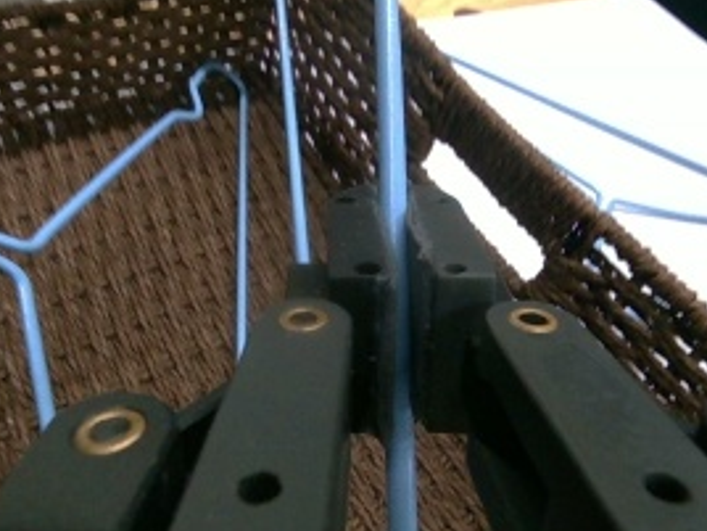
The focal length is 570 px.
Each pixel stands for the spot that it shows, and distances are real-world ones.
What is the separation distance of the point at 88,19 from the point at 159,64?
0.050 meters

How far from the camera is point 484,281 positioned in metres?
0.086

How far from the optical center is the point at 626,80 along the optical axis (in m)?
0.534

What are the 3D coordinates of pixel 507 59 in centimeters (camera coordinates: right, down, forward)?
(13.2, -17.6, 49.7)

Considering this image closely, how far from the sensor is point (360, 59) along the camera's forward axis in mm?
289

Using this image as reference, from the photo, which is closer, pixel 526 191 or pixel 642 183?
pixel 526 191

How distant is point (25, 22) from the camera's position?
26.5 centimetres

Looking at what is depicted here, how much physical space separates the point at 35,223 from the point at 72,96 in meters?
0.081

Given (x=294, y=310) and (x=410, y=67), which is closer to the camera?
(x=294, y=310)

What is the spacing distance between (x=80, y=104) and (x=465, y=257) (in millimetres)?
292

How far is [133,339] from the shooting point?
247 mm

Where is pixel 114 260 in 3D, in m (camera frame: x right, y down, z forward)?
(-0.113, -0.002, 0.268)

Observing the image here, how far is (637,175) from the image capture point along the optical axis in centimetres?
44.4

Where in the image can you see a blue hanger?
[391, 128]

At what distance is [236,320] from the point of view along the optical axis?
267 millimetres

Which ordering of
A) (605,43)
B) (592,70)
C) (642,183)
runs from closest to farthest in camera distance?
(642,183)
(592,70)
(605,43)

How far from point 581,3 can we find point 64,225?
572 millimetres

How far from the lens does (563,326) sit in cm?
7.9
